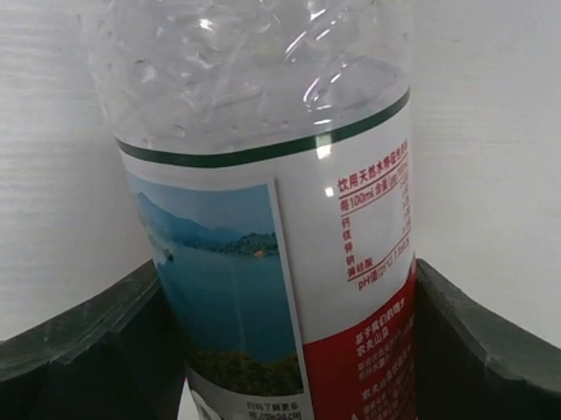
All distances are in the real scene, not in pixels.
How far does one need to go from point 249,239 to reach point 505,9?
135 mm

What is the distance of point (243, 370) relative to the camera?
109 millimetres

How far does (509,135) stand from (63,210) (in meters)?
0.154

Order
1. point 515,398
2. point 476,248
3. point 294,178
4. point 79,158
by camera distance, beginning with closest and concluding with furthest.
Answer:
point 515,398
point 294,178
point 79,158
point 476,248

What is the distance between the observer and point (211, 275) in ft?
0.334

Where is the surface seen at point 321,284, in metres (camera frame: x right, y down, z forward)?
(0.008, 0.013, 0.101)

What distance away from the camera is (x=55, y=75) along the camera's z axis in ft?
0.516

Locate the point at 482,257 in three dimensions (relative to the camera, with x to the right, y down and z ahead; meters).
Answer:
(0.080, 0.019, 0.214)

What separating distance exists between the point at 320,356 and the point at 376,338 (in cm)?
1.3

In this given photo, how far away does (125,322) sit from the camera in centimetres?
9.7

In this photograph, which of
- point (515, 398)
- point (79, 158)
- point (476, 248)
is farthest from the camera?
point (476, 248)

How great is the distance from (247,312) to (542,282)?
0.171 meters

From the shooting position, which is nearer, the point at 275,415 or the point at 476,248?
the point at 275,415

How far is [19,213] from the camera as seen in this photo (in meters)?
0.169

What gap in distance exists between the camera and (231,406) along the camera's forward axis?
0.377 feet

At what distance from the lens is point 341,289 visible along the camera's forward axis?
103 millimetres

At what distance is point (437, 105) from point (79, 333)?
139 millimetres

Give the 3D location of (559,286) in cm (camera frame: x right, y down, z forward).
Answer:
(11.9, 3.3, 23.0)

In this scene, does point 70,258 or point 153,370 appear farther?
point 70,258

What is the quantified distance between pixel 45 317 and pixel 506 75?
17.5cm

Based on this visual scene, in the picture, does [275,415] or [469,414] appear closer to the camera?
[469,414]

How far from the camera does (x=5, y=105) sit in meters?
0.157

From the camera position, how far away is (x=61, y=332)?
0.304ft
